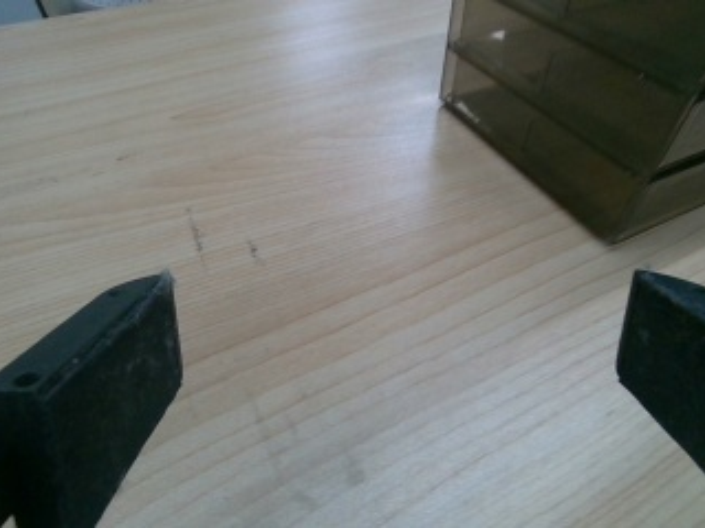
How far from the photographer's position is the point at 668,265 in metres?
0.20

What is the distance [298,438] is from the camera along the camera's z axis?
0.15 metres

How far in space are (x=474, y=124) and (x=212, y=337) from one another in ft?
0.58

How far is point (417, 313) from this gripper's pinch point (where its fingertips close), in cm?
7.1

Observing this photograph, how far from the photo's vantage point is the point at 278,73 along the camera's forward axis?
0.31m

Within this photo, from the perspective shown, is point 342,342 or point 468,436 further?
point 342,342

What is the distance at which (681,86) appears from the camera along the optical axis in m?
0.16

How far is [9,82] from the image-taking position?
0.30m

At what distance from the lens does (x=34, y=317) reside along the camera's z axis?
18.0 centimetres

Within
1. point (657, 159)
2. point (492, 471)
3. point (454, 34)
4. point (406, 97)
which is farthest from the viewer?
point (406, 97)

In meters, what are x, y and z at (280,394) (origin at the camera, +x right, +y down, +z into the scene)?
(-0.024, 0.044, 0.160)

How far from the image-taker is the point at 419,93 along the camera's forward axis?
29.0cm

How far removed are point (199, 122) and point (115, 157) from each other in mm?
49

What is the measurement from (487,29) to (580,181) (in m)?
0.09

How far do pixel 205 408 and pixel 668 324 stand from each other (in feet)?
0.43

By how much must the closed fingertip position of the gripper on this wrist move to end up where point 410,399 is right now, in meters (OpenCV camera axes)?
(0.011, 0.038, 0.046)

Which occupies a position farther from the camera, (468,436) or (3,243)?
(3,243)

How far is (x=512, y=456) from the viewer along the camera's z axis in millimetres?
147

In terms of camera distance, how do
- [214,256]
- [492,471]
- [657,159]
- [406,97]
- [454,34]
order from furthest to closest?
1. [406,97]
2. [454,34]
3. [214,256]
4. [657,159]
5. [492,471]

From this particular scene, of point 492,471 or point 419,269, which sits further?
point 419,269

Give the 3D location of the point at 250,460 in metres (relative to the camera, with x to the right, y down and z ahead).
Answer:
(-0.031, 0.060, 0.145)

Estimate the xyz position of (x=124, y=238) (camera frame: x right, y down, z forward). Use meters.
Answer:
(-0.100, -0.011, 0.208)

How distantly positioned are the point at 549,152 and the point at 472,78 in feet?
0.20

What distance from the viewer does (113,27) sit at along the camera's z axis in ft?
1.16

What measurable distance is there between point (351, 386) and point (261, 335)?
39 millimetres

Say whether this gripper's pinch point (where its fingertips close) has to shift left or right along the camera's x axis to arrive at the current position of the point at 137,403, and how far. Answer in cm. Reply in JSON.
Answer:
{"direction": "left", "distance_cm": 4.4}

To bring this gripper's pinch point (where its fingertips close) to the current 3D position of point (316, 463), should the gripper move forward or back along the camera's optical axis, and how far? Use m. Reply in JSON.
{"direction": "forward", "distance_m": 0.032}
